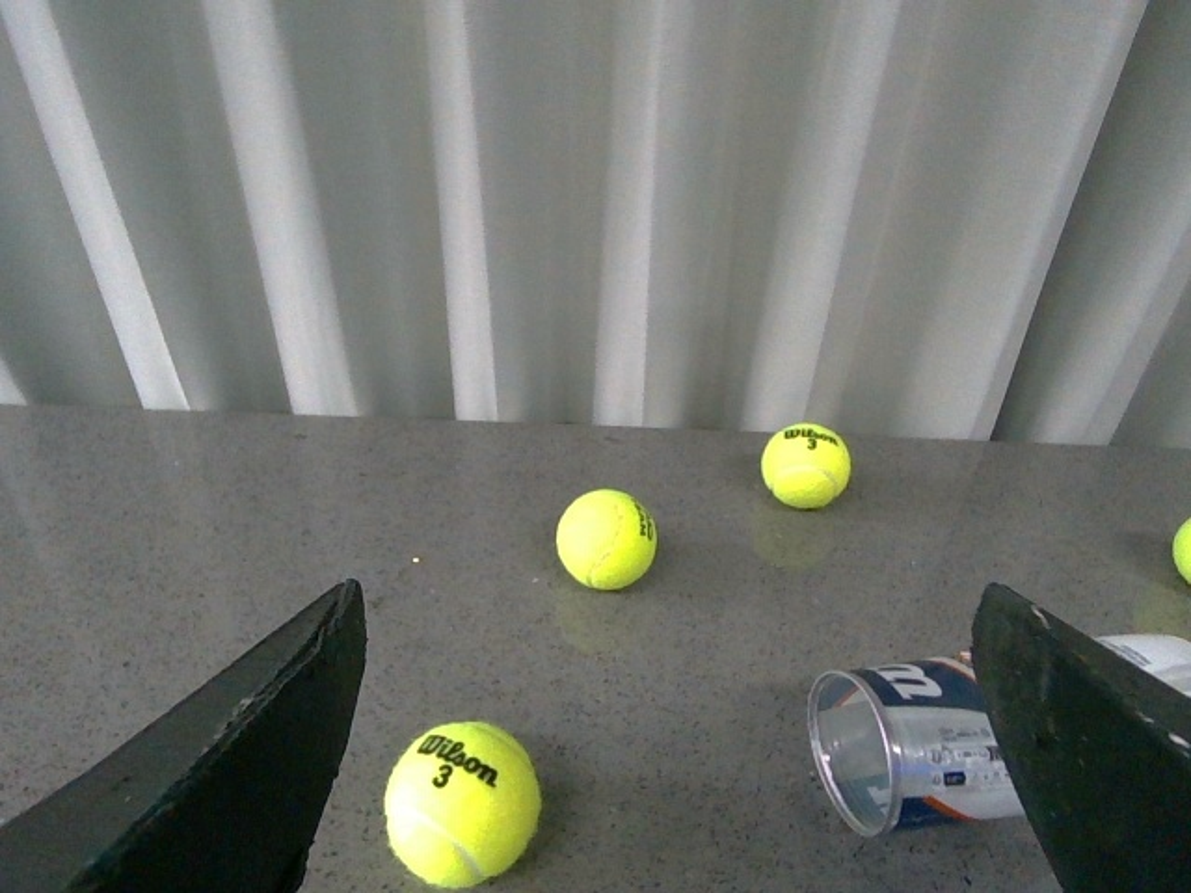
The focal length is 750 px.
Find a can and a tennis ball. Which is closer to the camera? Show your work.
Can: at (903, 743), depth ~ 31.6 cm
Tennis ball: at (605, 540), depth ~ 47.5 cm
Comparison: 31.6 < 47.5
Answer: can
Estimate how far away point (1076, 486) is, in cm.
66.6
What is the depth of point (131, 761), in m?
0.066
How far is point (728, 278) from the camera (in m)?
0.649
